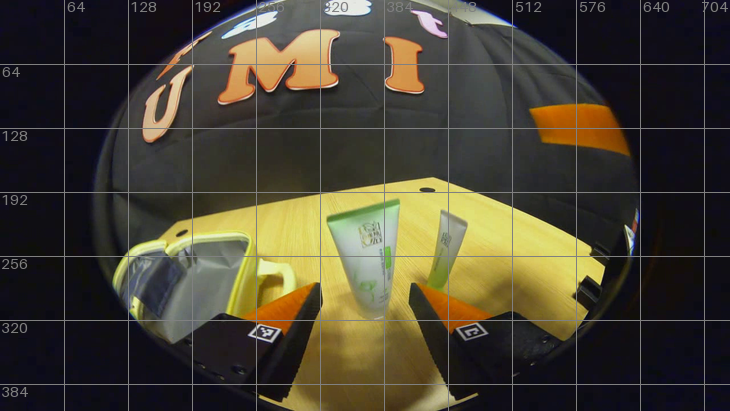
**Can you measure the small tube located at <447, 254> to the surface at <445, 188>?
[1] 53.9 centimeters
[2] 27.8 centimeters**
1

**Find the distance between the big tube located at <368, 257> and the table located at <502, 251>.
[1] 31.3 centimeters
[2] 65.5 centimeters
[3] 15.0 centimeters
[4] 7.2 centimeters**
1

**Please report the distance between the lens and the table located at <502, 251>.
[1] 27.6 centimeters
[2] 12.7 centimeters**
1

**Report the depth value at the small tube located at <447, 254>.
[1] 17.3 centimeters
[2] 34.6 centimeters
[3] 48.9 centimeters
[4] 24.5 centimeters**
1

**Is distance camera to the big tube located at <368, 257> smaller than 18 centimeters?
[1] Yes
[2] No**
1

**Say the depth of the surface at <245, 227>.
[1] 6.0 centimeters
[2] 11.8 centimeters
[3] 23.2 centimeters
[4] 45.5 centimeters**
4

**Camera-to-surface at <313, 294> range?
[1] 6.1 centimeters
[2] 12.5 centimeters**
2

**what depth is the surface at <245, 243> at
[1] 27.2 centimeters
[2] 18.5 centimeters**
1

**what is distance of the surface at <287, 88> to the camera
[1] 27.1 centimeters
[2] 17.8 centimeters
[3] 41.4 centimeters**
3

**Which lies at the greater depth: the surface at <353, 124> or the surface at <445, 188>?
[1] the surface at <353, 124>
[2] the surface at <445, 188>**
2

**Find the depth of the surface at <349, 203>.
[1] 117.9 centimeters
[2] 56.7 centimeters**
2

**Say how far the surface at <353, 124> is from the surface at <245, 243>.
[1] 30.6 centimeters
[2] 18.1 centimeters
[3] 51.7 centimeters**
3

